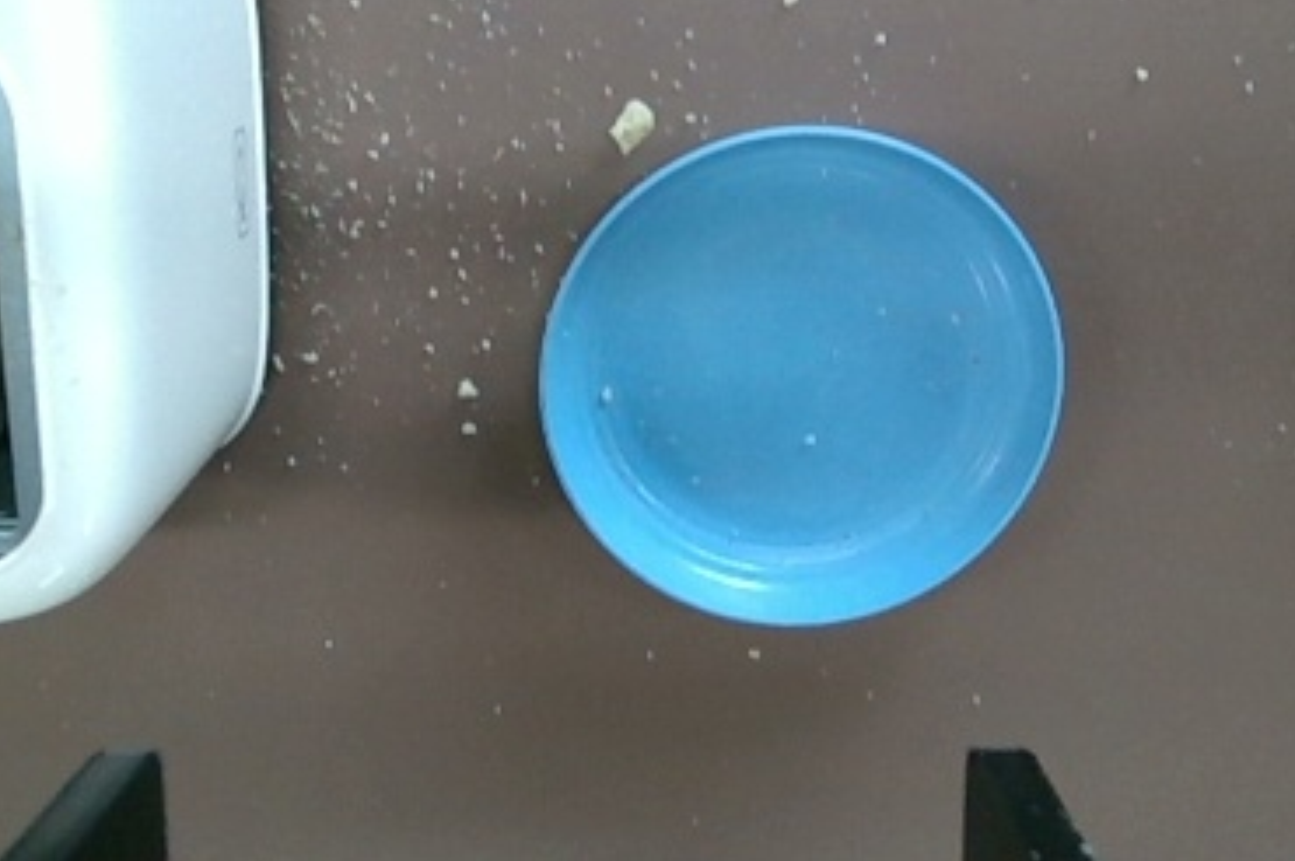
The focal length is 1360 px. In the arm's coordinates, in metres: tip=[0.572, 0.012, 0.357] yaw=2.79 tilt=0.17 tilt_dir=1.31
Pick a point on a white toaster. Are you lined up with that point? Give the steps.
White toaster: at (124, 110)
Spot straight below the gripper: (611, 188)
Gap right in the picture ≈ -0.128 m
Gap up in the picture ≈ 0.052 m
Picture right, in the arm's axes = (cos(yaw), sin(yaw)) = (cos(2.79), sin(2.79)) = (-0.939, 0.344)
Picture up, in the arm's axes = (-sin(yaw), cos(yaw)) = (-0.344, -0.939)
Move = gap right · picture right + gap up · picture up = -0.128 · (-0.939, 0.344) + 0.052 · (-0.344, -0.939) = (0.102, -0.093) m
Goal = tip + move = (0.572, 0.012) + (0.102, -0.093) = (0.674, -0.081) m
Length of the move = √(0.102² + (-0.093)²) = 0.138 m
Lined up (within 0.02 m)? 0.138 ≥ 0.02, so no
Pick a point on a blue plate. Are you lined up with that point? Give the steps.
Blue plate: at (806, 376)
Spot straight below the gripper: (611, 188)
Gap right in the picture ≈ 0.073 m
Gap up in the picture ≈ -0.075 m
Picture right, in the arm's axes = (cos(yaw), sin(yaw)) = (cos(2.79), sin(2.79)) = (-0.939, 0.344)
Picture up, in the arm's axes = (-sin(yaw), cos(yaw)) = (-0.344, -0.939)
Move = gap right · picture right + gap up · picture up = 0.073 · (-0.939, 0.344) + (-0.075) · (-0.344, -0.939) = (-0.043, 0.096) m
Goal = tip + move = (0.572, 0.012) + (-0.043, 0.096) = (0.529, 0.108) m
Length of the move = √((-0.043)² + 0.096²) = 0.105 m
Lined up (within 0.02 m)? 0.105 ≥ 0.02, so no
